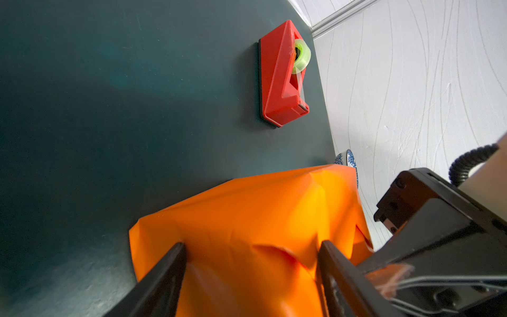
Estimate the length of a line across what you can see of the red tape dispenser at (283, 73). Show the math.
Real size ≈ 7.5 cm
Edges: (260, 73), (304, 73)
Apparent size = 304 − 260 = 44 px
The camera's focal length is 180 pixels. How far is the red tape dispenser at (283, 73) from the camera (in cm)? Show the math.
Distance from the camera = focal length × real size / apparent size = 180 × 7.5 / 44 = 30.7 cm
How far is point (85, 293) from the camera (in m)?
0.113
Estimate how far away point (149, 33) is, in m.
0.174
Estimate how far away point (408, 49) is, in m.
0.514
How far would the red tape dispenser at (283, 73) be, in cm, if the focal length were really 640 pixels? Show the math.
Distance from the camera = focal length × real size / apparent size = 640 × 7.5 / 44 = 109.1 cm
